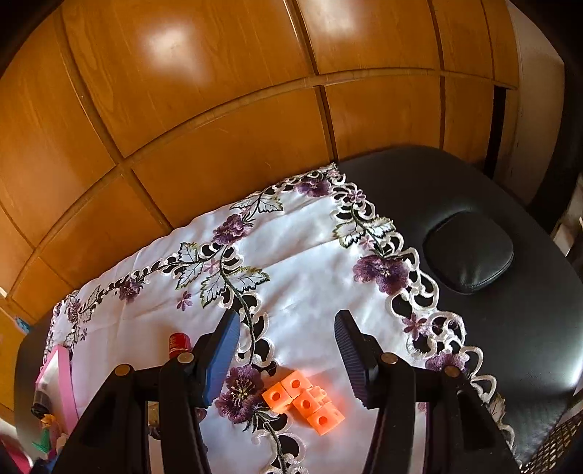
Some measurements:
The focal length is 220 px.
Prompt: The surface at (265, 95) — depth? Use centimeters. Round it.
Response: 32cm

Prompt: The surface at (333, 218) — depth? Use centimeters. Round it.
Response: 30cm

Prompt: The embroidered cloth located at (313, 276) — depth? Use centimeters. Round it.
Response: 25cm

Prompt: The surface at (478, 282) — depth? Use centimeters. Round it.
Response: 19cm

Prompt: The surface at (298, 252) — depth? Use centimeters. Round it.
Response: 28cm

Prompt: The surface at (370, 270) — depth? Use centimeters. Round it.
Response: 23cm

